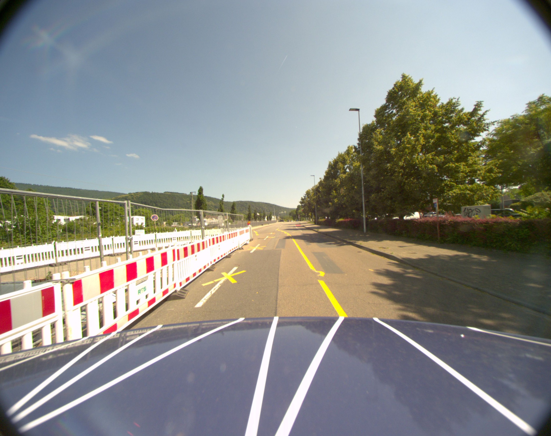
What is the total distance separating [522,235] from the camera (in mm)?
5778

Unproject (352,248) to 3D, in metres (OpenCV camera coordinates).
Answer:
(4.06, 1.53, 10.42)

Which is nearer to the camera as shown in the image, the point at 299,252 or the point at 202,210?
the point at 299,252

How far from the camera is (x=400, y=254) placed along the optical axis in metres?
7.85

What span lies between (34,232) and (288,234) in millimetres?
18700

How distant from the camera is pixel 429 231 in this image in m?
9.32

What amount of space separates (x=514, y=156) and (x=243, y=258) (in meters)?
24.9

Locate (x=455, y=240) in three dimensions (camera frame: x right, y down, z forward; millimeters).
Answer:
(7324, 837, 7917)

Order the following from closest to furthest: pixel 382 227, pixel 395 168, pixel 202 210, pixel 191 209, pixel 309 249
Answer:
pixel 309 249
pixel 395 168
pixel 382 227
pixel 202 210
pixel 191 209

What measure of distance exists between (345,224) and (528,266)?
53.2ft

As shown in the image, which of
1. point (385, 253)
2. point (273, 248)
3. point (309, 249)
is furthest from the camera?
point (273, 248)

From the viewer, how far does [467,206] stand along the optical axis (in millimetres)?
11229

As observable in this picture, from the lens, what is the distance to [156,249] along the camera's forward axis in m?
12.7

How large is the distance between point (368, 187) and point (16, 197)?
347 ft

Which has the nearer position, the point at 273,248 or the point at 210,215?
the point at 210,215

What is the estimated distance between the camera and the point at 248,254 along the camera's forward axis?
9.48 metres

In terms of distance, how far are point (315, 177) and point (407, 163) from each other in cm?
2990

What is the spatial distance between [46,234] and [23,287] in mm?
10834

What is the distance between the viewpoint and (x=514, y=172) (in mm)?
16131

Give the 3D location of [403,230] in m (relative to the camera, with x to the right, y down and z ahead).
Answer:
(7.41, 0.62, 11.28)

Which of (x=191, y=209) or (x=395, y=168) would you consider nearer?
(x=395, y=168)

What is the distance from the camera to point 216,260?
23.1 ft

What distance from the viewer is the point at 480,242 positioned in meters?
7.04
